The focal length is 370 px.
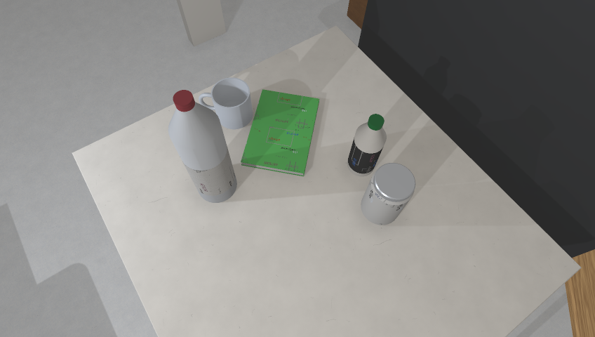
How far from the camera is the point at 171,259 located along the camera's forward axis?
2.500 ft

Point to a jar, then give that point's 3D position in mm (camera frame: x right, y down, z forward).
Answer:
(387, 193), at (166, 46, 688)

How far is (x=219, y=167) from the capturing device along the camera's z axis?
0.700 m

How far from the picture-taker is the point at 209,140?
61.9cm

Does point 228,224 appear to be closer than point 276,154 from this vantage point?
Yes

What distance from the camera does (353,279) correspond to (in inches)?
29.55

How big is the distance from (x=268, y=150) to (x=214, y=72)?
1419 mm

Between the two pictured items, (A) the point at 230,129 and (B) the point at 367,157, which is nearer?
(B) the point at 367,157

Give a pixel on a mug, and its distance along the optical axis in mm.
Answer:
(231, 97), 935 mm

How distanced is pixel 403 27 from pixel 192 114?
2.338 ft

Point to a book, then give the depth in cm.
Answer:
(281, 133), 89.1 cm

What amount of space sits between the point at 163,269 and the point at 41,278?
3.918ft

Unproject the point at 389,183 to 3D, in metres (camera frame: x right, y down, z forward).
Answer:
(0.171, 0.028, 0.697)

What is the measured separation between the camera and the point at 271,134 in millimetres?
889

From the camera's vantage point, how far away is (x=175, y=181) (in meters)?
0.844

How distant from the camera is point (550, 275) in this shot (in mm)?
763

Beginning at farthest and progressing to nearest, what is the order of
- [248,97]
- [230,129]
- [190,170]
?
[230,129]
[248,97]
[190,170]

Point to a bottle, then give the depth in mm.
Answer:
[202, 148], 621 mm

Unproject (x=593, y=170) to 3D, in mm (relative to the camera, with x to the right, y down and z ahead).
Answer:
(616, 4, 775)

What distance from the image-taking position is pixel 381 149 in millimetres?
768

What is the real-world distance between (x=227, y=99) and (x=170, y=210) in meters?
0.309
